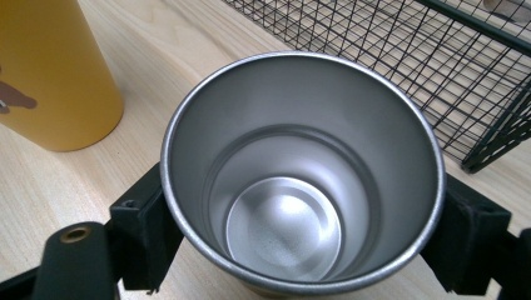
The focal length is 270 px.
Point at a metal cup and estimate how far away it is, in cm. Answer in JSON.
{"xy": [303, 166], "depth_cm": 12.4}
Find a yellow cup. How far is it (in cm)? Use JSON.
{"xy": [61, 104], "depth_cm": 13.9}
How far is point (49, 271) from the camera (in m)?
0.049
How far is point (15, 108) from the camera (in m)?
0.128
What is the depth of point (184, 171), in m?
0.081
